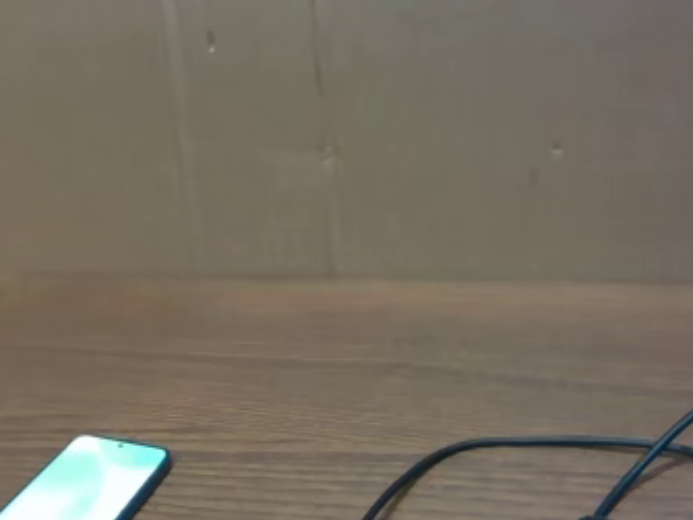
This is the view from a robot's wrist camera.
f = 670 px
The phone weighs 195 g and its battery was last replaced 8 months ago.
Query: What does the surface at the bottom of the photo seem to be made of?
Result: Wood or wood-look laminate
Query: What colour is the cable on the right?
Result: Black
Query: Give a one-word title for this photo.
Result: Workspace
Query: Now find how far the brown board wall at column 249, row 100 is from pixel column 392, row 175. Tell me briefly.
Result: Around 148 millimeters.
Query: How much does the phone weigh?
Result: The phone weighs 195 g.
